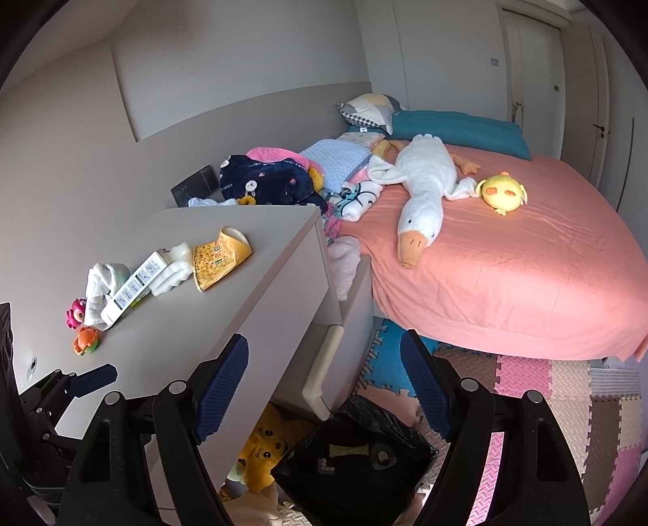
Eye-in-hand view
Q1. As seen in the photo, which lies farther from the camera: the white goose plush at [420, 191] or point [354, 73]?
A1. It's point [354, 73].

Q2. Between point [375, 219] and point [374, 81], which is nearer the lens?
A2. Point [375, 219] is in front.

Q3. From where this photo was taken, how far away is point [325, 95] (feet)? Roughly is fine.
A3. 4 feet.

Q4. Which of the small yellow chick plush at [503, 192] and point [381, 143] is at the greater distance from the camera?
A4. It would be point [381, 143].

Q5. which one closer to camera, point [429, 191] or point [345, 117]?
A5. Point [429, 191] is closer to the camera.

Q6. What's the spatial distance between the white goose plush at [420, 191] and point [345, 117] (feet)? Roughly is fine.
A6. Somewhere around 4 feet.

